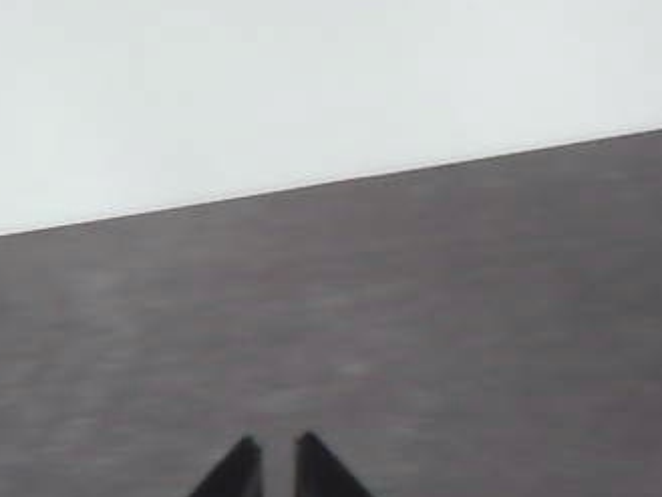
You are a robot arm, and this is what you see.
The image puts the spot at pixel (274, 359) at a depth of 52.7 centimetres.
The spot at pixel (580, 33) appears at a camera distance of 67.8 centimetres.
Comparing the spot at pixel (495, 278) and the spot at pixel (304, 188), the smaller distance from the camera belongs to the spot at pixel (495, 278).
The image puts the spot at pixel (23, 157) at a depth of 74.7 centimetres.
